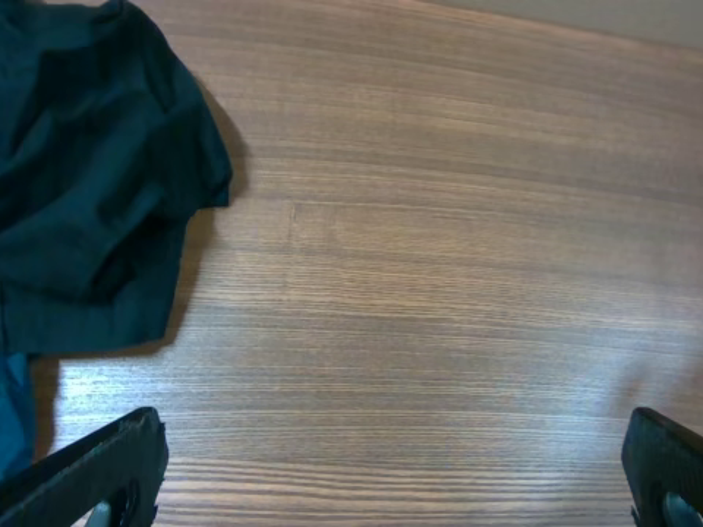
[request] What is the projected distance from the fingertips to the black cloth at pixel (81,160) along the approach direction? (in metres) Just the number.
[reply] 0.269
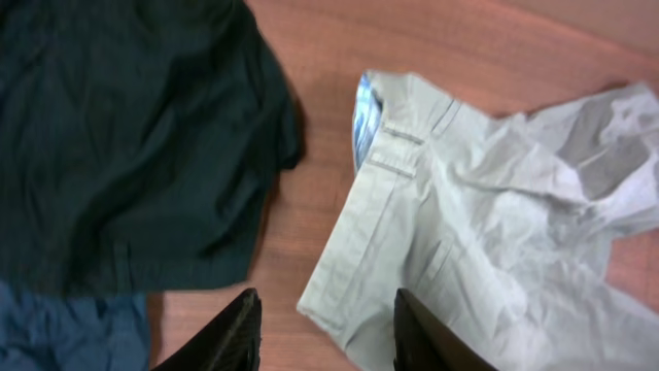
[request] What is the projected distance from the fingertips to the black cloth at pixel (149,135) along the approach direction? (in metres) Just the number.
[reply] 0.180
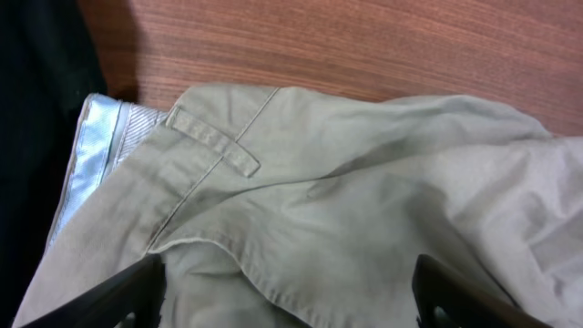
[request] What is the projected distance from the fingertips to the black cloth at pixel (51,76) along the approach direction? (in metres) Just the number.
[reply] 0.072
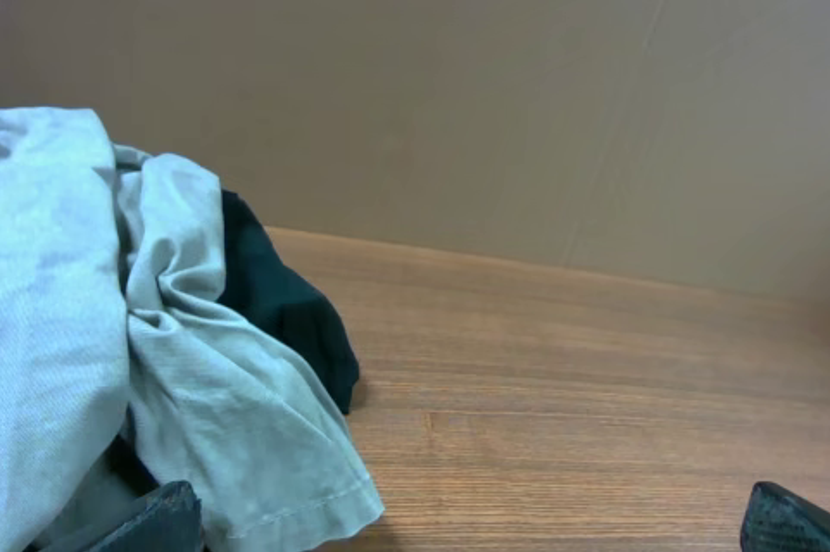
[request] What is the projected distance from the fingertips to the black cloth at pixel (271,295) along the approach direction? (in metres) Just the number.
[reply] 0.225
